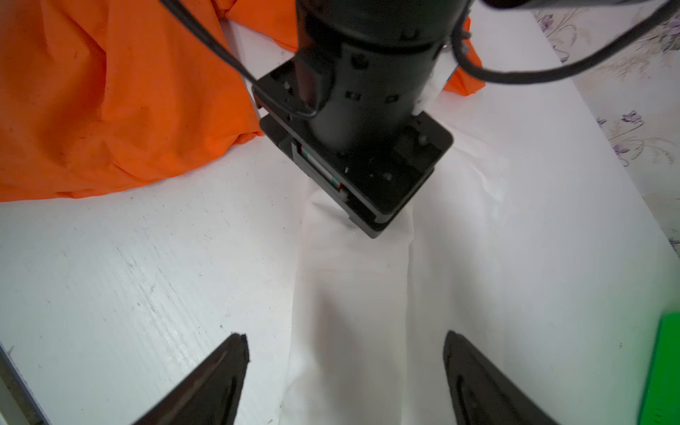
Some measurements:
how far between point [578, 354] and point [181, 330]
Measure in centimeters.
45

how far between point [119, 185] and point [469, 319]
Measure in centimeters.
35

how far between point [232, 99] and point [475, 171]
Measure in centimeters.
29

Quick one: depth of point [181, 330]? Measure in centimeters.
19

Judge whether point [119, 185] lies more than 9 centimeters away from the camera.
yep

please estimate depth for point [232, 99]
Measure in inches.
9

